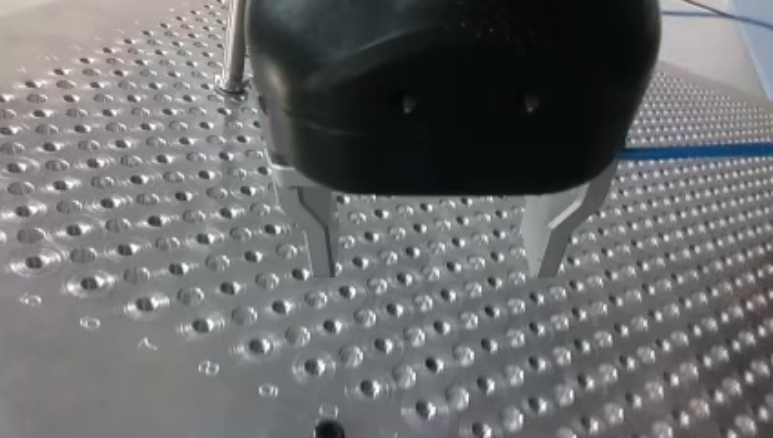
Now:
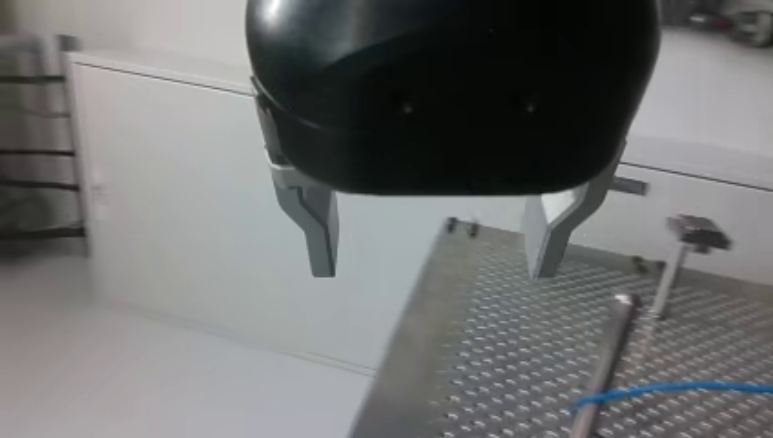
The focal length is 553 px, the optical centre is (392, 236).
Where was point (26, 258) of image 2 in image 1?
out of view
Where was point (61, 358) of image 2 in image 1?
out of view
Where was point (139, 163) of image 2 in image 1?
out of view
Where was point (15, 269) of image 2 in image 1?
out of view
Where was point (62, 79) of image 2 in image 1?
out of view
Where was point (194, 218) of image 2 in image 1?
out of view
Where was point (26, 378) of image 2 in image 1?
out of view
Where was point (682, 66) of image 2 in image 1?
out of view
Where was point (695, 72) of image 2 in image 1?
out of view
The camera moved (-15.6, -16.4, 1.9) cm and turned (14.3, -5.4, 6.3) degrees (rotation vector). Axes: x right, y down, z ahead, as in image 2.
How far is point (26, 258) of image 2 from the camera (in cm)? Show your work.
Same point in image 1: out of view, so can't triangulate
Estimated depth ≈ 182.5 cm
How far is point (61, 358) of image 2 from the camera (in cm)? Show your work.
Same point in image 1: out of view, so can't triangulate
Estimated depth ≈ 141.1 cm
